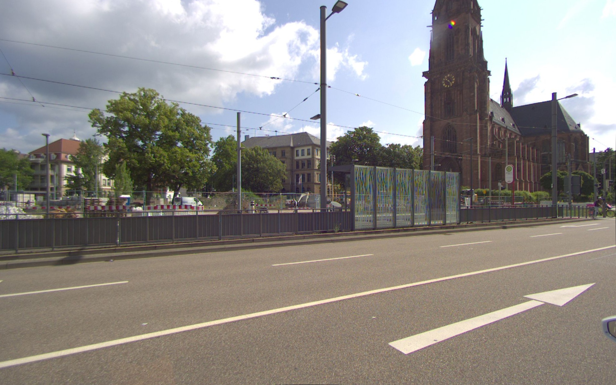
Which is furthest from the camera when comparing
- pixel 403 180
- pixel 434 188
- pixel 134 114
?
pixel 134 114

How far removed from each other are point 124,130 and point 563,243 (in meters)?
62.6

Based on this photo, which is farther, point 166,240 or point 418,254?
point 166,240

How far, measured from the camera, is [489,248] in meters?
9.25

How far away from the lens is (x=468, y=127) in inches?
2922

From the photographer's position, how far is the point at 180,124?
196ft

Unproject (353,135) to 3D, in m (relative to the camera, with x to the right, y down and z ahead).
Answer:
(10.29, -13.45, 74.69)

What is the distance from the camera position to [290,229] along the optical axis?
461 inches

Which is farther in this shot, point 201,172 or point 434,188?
point 201,172

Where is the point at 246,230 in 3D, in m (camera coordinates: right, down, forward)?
(-2.19, 1.17, 10.87)

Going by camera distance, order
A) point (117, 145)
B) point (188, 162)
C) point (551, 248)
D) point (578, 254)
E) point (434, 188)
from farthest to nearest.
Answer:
point (188, 162) > point (117, 145) > point (434, 188) > point (551, 248) > point (578, 254)

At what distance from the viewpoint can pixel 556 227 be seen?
53.8ft

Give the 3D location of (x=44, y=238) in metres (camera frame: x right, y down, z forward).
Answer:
(-6.73, 1.06, 7.99)

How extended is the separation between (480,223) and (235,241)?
46.6 ft

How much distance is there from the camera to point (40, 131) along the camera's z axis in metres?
15.9

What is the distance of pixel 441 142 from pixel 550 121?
195 feet

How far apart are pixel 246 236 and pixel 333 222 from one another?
3728mm

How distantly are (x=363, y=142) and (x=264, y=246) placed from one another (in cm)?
6933

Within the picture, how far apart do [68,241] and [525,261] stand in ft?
36.8

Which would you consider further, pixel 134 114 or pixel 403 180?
pixel 134 114

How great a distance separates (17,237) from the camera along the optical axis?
7.74m

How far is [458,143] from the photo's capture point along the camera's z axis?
249ft

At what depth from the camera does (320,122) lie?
1258 centimetres
